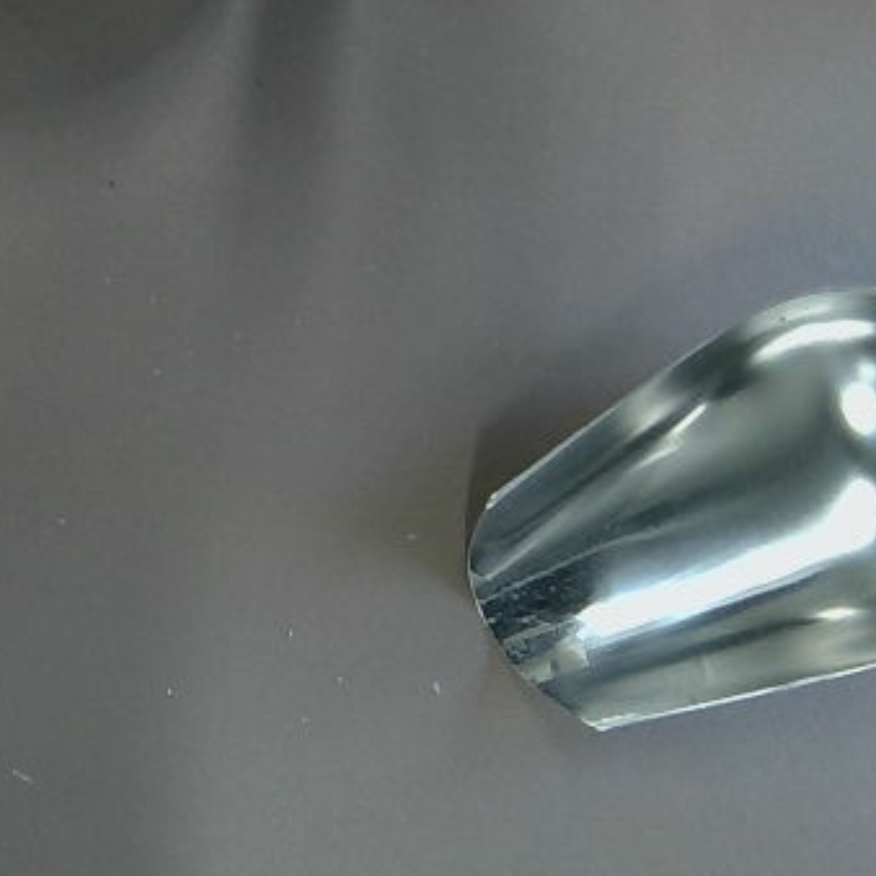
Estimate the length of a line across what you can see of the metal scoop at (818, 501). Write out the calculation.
Actual size ~ 9.9 cm
Endpoints: (771, 309), (861, 670)
Size in the image = sqrt((861 - 771)**2 + (670 - 309)**2) = 372 px
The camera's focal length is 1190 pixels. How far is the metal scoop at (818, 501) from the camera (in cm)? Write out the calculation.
Distance = focal length * actual size / size in the image = 1190 * 9.9 / 372 = 31.7 cm
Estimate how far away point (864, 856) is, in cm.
33.9
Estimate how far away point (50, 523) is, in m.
0.34
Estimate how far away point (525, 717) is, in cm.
33.8
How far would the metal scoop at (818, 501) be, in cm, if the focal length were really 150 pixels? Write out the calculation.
Distance = focal length * actual size / size in the image = 150 * 9.9 / 372 = 4.0 cm
